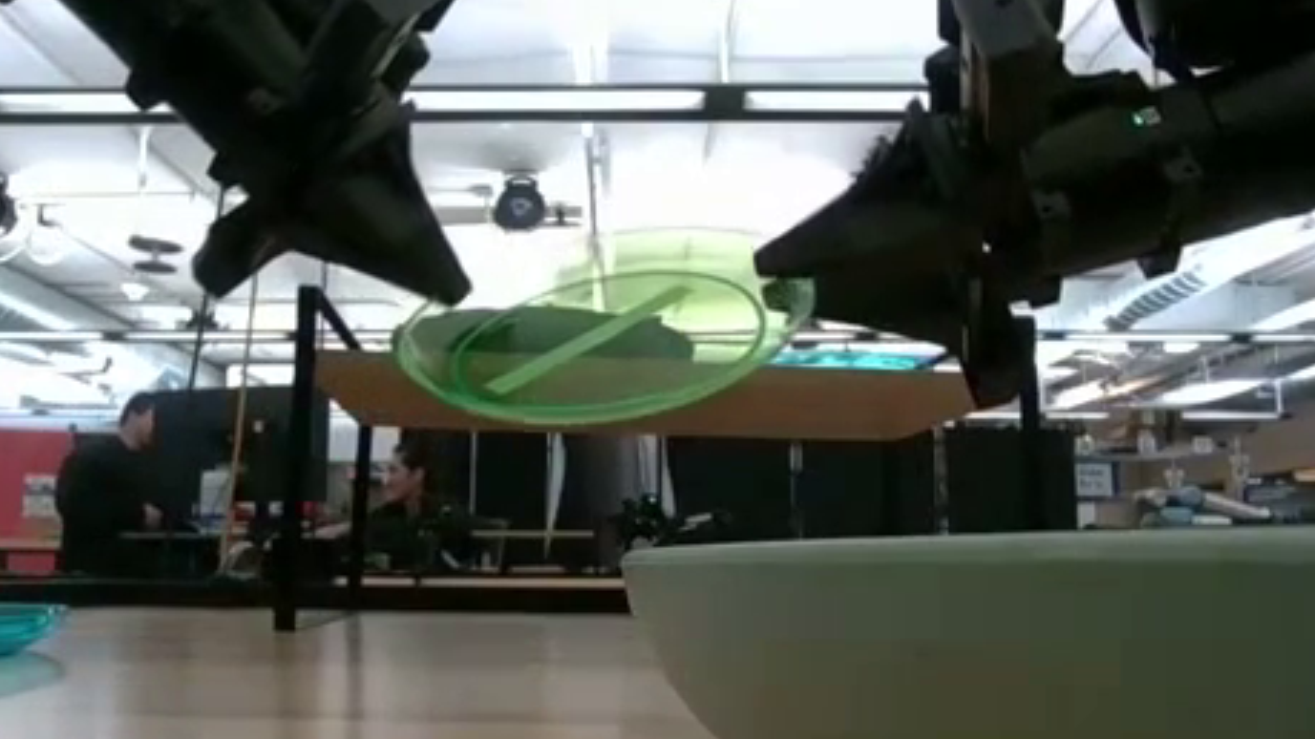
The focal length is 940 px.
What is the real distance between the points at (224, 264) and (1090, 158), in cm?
34.1
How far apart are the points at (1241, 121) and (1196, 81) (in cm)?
2.4
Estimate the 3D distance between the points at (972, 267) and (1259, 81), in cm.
10.4
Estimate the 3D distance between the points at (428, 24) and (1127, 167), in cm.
25.4
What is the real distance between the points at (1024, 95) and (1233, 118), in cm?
9.7
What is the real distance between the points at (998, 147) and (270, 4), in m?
0.274
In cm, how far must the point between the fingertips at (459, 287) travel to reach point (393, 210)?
4.2
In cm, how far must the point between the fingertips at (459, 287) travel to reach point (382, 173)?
5.5
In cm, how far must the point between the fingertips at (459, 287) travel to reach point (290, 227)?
7.1
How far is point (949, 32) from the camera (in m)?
0.277
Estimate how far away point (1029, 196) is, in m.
0.320
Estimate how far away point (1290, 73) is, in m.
0.306
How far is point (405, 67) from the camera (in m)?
0.422
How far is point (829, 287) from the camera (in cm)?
37.0
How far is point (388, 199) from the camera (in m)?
0.375
